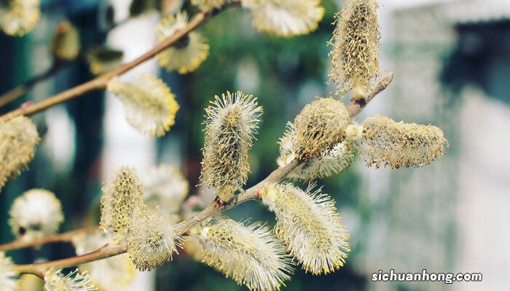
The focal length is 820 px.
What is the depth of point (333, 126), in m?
0.25
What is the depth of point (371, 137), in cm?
25.6
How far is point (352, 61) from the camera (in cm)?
26.4
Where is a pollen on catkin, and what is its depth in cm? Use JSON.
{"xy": [229, 142], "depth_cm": 25.9}
